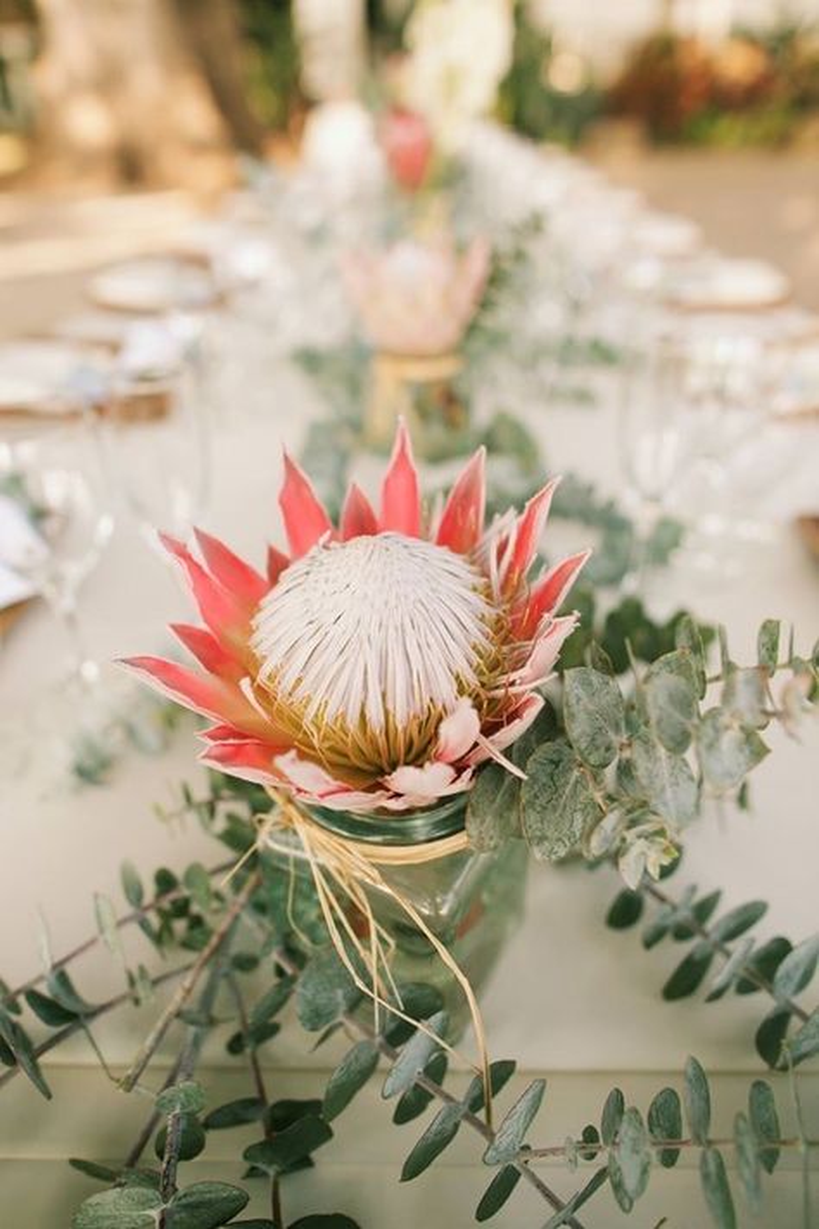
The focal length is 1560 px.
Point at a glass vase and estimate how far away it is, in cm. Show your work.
Position in the image: (439, 897)
Endpoints: (391, 815), (488, 977)
Size in the image = sqrt((488 - 391)^2 + (977 - 815)^2) = 189 px
Physical size ≈ 7.9 cm
Distance = focal length * physical size / size in the image = 1560 * 7.9 / 189 = 65.2 cm
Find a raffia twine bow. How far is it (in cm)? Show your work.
Position in the image: (348, 891)
Endpoints: (268, 787), (489, 1122)
Size in the image = sqrt((489 - 268)^2 + (1122 - 787)^2) = 401 px
Physical size ≈ 16.1 cm
Distance = focal length * physical size / size in the image = 1560 * 16.1 / 401 = 62.6 cm
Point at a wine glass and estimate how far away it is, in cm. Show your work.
Position in the image: (650, 438)
Endpoints: (638, 590), (655, 337)
Size in the image = sqrt((655 - 638)^2 + (590 - 337)^2) = 254 px
Physical size ≈ 15.3 cm
Distance = focal length * physical size / size in the image = 1560 * 15.3 / 254 = 94.0 cm
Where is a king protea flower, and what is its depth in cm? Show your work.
Position in the image: (374, 642)
Endpoints: (177, 700), (581, 566)
Size in the image = sqrt((581 - 177)^2 + (700 - 566)^2) = 426 px
Physical size ≈ 16.5 cm
Distance = focal length * physical size / size in the image = 1560 * 16.5 / 426 = 60.4 cm
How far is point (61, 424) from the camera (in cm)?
86.9
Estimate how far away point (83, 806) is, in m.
0.82
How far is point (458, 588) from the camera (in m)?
0.61
